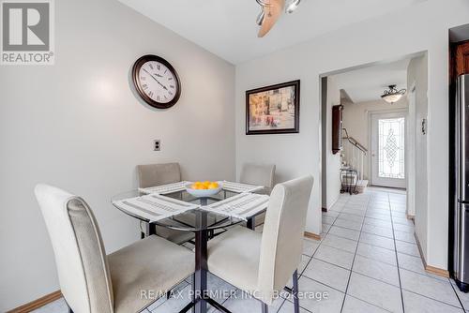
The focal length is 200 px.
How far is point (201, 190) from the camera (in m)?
1.51
